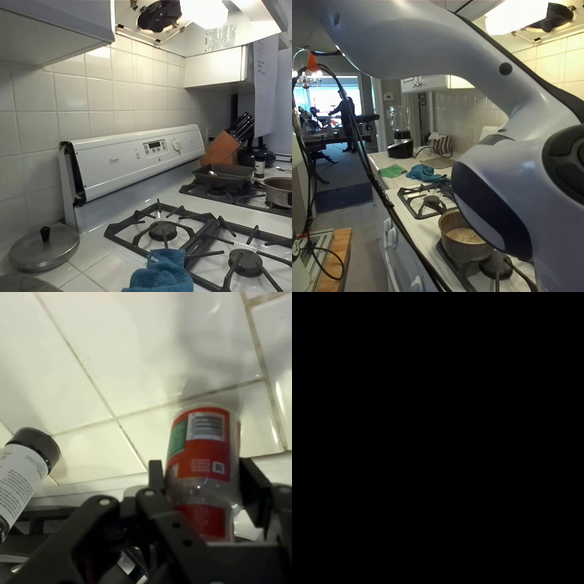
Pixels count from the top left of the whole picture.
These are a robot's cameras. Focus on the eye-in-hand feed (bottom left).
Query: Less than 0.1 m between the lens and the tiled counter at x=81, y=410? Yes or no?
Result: no
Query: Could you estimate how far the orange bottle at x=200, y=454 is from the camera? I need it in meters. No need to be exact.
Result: 0.15 m
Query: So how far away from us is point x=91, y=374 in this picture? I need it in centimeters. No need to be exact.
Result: 21 cm
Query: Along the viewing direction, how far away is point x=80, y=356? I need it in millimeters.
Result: 205 mm
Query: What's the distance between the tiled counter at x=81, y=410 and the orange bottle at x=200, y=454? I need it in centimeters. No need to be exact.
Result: 13 cm
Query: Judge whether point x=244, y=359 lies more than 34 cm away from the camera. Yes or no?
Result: no
